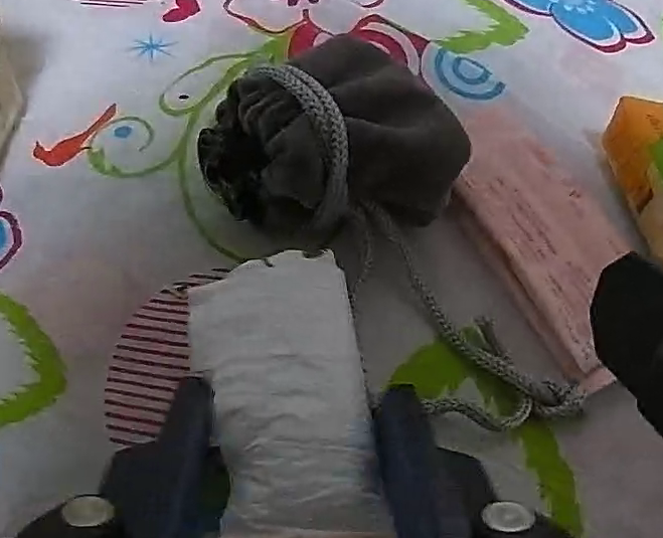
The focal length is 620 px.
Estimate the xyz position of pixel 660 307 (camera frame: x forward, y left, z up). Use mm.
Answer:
(82, -48, -6)

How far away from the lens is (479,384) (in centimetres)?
13.9

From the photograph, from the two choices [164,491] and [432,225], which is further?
[432,225]

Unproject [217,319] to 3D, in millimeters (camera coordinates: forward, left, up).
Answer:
(122, 22, -10)

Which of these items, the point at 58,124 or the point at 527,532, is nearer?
the point at 527,532

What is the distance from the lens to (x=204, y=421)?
0.104 m

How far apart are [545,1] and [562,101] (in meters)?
0.076

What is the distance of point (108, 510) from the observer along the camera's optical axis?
0.076 metres

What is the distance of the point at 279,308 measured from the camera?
0.122 m

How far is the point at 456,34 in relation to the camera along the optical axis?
22.2 centimetres

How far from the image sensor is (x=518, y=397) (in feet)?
0.451

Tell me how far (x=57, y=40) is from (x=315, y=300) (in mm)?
149

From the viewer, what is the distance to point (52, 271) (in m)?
0.142

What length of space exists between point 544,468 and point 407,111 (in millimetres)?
89

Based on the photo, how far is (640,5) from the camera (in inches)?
10.49

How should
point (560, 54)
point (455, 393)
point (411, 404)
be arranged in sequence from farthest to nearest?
1. point (560, 54)
2. point (455, 393)
3. point (411, 404)

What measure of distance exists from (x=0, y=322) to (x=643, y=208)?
0.175m

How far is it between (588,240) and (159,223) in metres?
0.113

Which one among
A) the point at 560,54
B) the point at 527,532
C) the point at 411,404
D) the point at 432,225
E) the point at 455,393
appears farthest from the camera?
the point at 560,54

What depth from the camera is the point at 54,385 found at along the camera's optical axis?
12.6 centimetres

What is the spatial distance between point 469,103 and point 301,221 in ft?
0.286

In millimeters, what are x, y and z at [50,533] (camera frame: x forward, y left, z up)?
(71, 36, -36)

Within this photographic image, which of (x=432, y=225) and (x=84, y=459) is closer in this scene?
(x=84, y=459)
